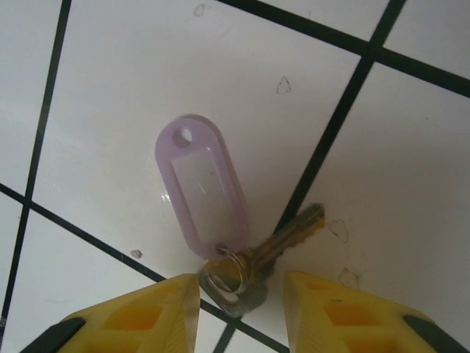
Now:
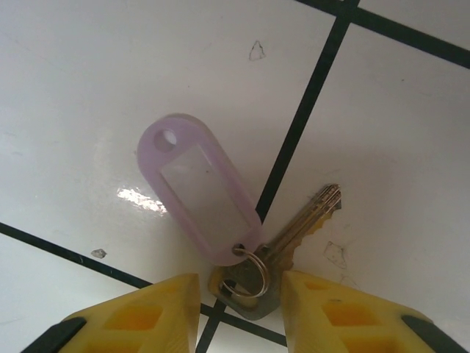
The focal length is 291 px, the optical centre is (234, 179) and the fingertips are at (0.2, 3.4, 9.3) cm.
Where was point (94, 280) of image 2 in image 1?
[131, 276]
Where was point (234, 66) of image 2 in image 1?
[262, 98]
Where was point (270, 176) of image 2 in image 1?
[290, 201]
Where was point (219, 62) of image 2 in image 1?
[249, 93]
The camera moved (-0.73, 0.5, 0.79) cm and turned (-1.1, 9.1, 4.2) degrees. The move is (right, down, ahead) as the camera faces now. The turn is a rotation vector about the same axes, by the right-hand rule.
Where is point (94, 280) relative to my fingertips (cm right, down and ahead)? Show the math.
In image 1: (131, 276)
Lens distortion: small, but there's too little parallax to triangulate reliably
Depth: about 10.1 cm
Right of the camera = (x - centre x) * depth / focal length = (94 - 234) * 10.1 / 291 = -4.9 cm
Down from the camera = (y - centre y) * depth / focal length = (280 - 179) * 10.1 / 291 = 3.5 cm
Offset = (right, down, depth) - fingertips = (-4.9, 3.5, 10.1) - (0.2, 3.4, 9.3) = (-5.1, 0.1, 0.8) cm
Would closing now pinch that exact spot? no
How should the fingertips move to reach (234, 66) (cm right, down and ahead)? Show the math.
In image 1: (262, 98)
Lens distortion: small
With the camera's turn undone = (262, 98) rotated by (1.1, -9.1, -4.2) degrees = (209, 92)
Parallax in y = 92 - 66 = 26 px
Pixels from centre = 92 - 179 = -87 px
Depth = (focal length * move down - pixels from centre * move ahead) / parallax = (291 * 0.5 - (-87) * 0.79) / 26 = (145.5 - (-68.73)) / 26 = 214.23 / 26 = 8.2 cm
Right of the camera = (x - centre x) * depth / focal length = (234 - 234) * 8.2 / 291 = 0.0 cm
Down from the camera = (y - centre y) * depth / focal length = (66 - 179) * 8.2 / 291 = -3.2 cm
Offset = (right, down, depth) - fingertips = (0.0, -3.2, 8.2) - (0.2, 3.4, 9.3) = (-0.2, -6.6, -1.1) cm
Would closing now pinch that exact spot? no
